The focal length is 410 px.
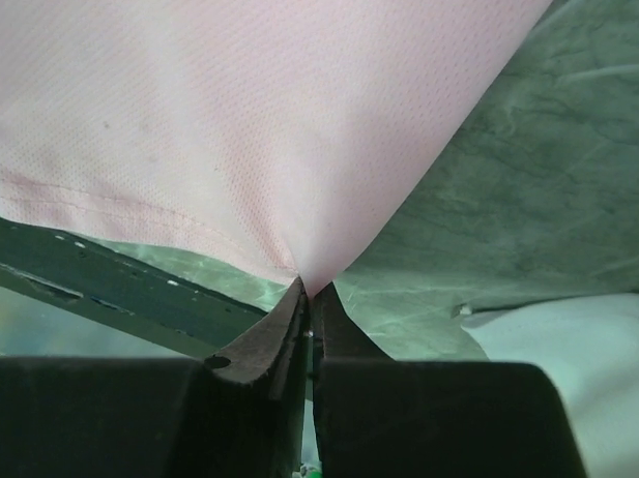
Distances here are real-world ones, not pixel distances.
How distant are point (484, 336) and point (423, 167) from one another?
8.9 centimetres

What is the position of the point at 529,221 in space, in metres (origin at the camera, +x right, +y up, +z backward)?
(0.061, 0.005, -0.116)

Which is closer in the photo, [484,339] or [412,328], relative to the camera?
[484,339]

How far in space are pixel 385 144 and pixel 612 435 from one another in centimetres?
12.6

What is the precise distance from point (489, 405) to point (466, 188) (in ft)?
0.299

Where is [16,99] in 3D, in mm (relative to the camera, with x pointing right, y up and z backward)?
(-90, 41, -121)

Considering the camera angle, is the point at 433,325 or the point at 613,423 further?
the point at 433,325

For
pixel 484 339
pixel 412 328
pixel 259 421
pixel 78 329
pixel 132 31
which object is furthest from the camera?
pixel 78 329

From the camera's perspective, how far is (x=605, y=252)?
11.7cm

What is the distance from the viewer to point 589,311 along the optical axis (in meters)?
0.135

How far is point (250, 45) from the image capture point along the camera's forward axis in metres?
0.096

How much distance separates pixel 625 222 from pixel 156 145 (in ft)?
0.443

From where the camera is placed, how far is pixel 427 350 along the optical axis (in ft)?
0.660

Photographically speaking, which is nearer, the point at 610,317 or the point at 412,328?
the point at 610,317

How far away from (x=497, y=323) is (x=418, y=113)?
0.094m

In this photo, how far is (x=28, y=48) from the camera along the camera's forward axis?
108 mm

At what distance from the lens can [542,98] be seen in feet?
0.287

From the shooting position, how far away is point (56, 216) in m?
0.151

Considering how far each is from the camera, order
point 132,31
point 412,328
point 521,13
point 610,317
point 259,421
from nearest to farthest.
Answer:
point 259,421 → point 521,13 → point 132,31 → point 610,317 → point 412,328

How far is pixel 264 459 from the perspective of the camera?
0.062m

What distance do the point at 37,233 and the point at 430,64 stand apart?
22.3 centimetres

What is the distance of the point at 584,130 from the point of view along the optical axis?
90mm

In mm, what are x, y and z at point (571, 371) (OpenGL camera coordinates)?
(98, -52, -156)
